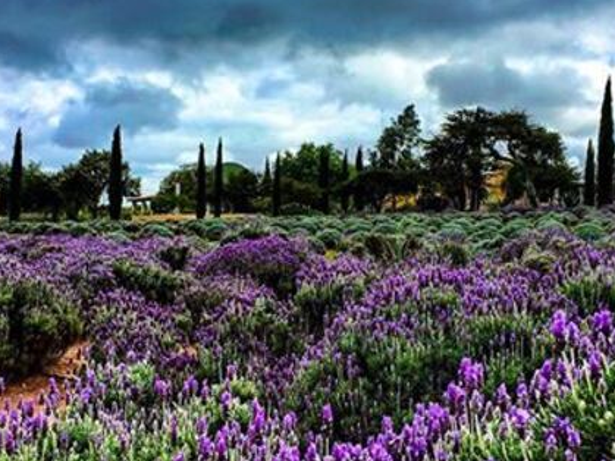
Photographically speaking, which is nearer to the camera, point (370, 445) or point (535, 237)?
point (370, 445)

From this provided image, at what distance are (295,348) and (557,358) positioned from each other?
3.90m

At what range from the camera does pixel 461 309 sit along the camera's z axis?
6.62 meters

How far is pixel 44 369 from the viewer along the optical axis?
797 cm

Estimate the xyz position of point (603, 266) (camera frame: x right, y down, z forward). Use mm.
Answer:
(2817, 343, 7381)

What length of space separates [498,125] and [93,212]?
36.8m

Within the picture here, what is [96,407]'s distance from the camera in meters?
5.53

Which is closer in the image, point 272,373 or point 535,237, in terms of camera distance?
point 272,373

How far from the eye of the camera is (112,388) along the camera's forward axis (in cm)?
591

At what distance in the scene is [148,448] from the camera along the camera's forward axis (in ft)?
14.2

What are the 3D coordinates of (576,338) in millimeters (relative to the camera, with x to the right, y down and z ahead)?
(1306, 525, 3779)

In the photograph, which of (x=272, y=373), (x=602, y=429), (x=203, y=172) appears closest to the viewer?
(x=602, y=429)

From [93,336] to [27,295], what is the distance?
896 millimetres

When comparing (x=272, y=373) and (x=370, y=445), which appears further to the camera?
(x=272, y=373)

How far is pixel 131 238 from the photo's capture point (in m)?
21.1

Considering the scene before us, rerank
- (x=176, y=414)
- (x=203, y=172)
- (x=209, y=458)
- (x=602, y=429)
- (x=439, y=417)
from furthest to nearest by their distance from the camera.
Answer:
(x=203, y=172) → (x=176, y=414) → (x=209, y=458) → (x=439, y=417) → (x=602, y=429)

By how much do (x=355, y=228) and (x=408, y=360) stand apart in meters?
18.7

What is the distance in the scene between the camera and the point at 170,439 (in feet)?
15.0

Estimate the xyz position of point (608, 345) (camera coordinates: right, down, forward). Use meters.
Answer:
(1.48, 0.57, 3.82)

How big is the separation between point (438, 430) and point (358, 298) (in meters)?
5.19

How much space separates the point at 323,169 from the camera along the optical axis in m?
62.5

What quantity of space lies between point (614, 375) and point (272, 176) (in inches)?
3019

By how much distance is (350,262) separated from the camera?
11.4 metres
